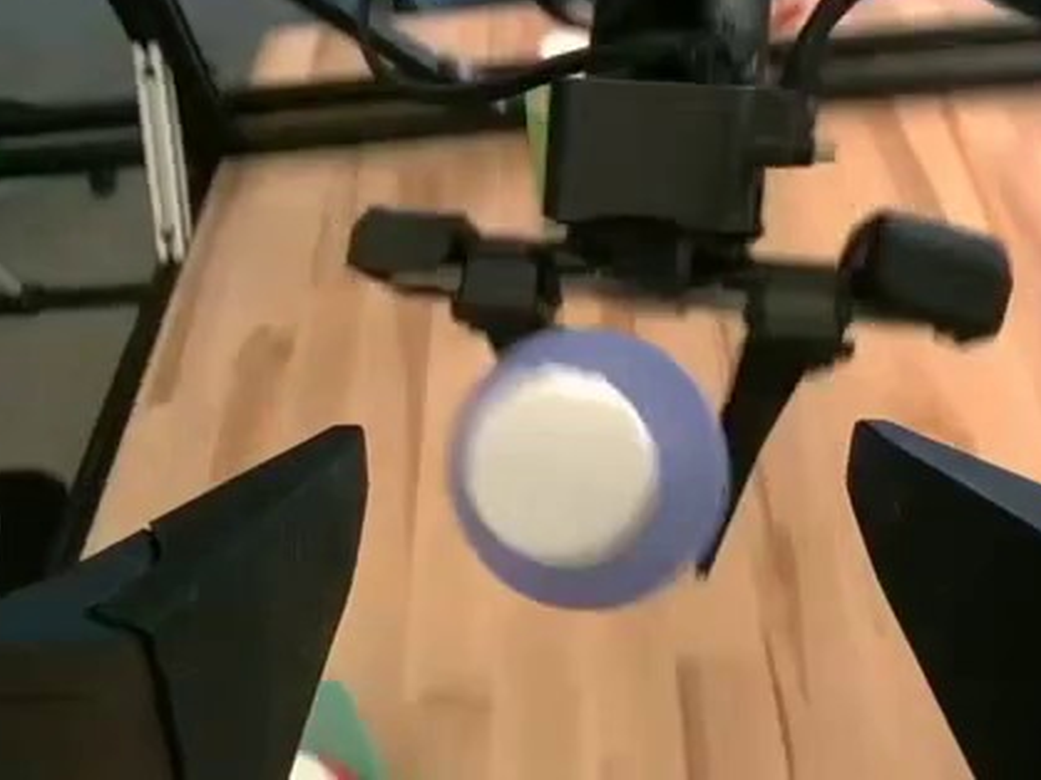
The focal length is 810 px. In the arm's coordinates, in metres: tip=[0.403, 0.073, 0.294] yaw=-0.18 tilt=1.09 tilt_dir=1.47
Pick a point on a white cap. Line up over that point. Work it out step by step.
White cap: pixel (560, 453)
Where the gripper would land: (632, 472)
Error right in the picture ≈ -0.010 m
Error up in the picture ≈ 0.003 m
Picture right, in the arm's axes = (cos(yaw), sin(yaw)) = (cos(-0.18), sin(-0.18)) = (0.984, -0.179)
Picture up, in the arm's axes = (-sin(yaw), cos(yaw)) = (0.179, 0.984)
Move = error right × picture right + error up × picture up = -0.010 × (0.984, -0.179) + 0.003 × (0.179, 0.984) = (-0.009, 0.005) m
New position = tip + move = (0.403, 0.073) + (-0.009, 0.005) = (0.394, 0.078) m
Length of the move = √((-0.009)² + 0.005²) = 0.010 m
Lined up already (within 0.02 m)? 0.010 < 0.02, so yes
